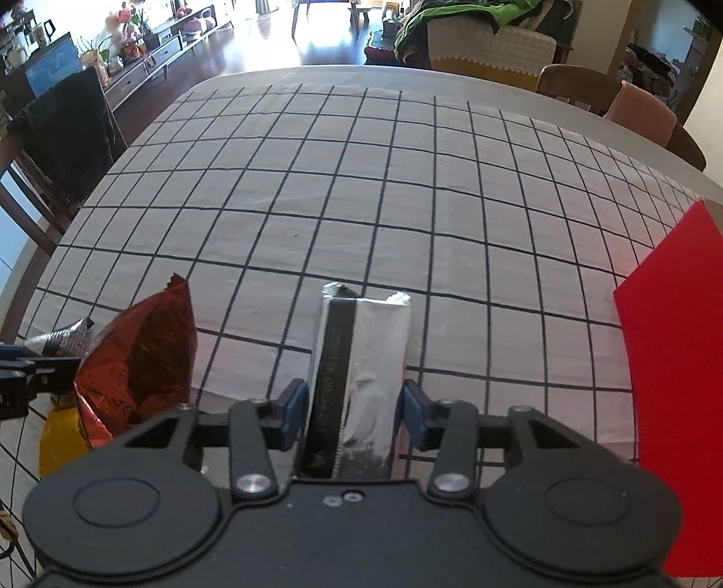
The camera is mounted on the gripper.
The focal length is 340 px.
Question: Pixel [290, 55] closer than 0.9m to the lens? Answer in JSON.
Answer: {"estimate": false}

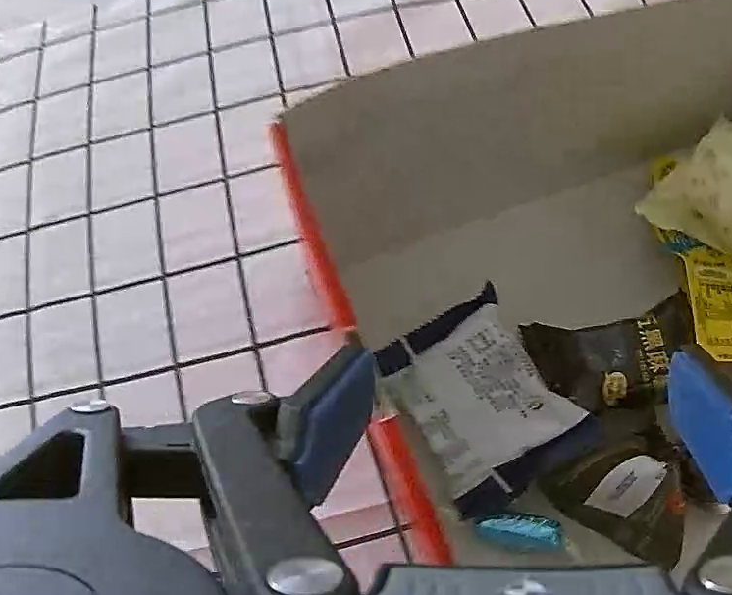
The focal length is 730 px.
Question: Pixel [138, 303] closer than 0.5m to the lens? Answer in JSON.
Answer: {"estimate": true}

